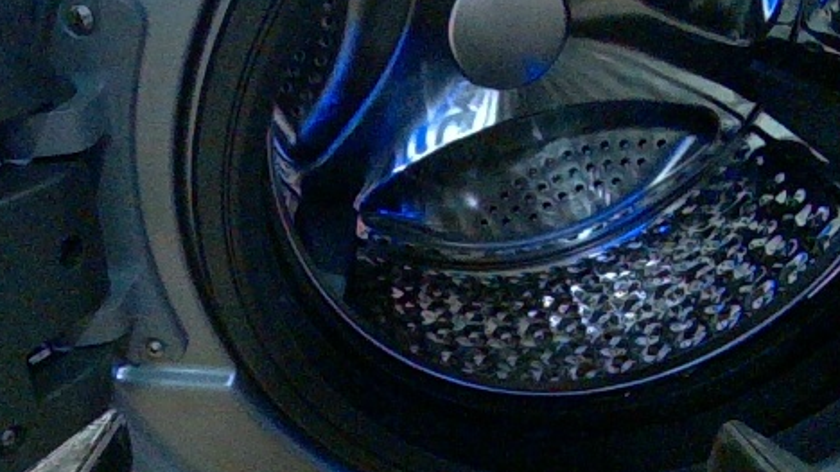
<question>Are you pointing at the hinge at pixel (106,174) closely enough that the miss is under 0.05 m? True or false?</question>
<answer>False</answer>
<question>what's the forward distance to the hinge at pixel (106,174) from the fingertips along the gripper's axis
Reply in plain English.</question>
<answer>The axial distance from the jaws to the hinge at pixel (106,174) is 19.3 cm.</answer>
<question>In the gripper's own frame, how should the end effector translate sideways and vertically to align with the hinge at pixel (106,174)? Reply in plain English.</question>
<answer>To line the gripper up with the hinge at pixel (106,174) in its own frame, it should move 10.5 cm left and 2.9 cm down.</answer>
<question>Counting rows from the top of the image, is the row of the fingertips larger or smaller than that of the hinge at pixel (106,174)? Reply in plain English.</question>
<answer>The row number is larger for the fingertips.</answer>
